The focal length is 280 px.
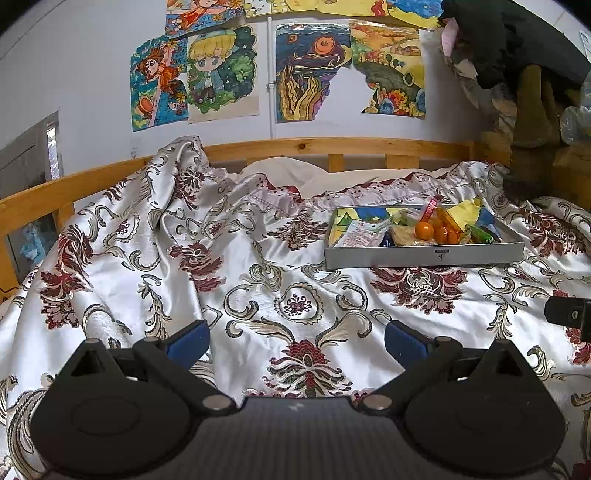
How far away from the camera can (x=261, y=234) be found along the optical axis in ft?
1.886

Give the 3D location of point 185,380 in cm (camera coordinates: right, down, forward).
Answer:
(-3.0, 3.3, 6.4)

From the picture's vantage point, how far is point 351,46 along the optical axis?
0.711 m

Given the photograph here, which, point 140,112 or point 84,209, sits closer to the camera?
point 84,209

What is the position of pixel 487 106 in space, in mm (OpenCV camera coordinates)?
(565, -448, 578)

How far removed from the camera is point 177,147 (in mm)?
619

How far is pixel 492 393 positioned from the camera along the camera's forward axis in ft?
0.157

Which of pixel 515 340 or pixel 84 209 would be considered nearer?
pixel 515 340

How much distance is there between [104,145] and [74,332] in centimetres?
103.3

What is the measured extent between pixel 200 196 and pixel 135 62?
71.9 cm

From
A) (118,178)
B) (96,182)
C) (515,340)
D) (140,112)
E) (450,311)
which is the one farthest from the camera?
(140,112)

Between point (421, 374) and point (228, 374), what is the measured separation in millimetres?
204

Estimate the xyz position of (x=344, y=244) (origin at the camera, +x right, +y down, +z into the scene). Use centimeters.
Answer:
(7.9, -2.2, 47.0)

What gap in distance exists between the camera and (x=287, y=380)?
217 mm

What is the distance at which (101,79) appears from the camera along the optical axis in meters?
0.723

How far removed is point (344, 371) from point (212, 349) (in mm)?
129

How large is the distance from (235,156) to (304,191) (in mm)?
259

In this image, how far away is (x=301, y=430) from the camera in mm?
47

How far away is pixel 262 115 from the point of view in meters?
0.818

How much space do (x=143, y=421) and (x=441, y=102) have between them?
3.546 ft

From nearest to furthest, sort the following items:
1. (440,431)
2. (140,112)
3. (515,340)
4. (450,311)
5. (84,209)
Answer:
(440,431), (515,340), (450,311), (84,209), (140,112)

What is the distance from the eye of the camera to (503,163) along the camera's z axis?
646 mm
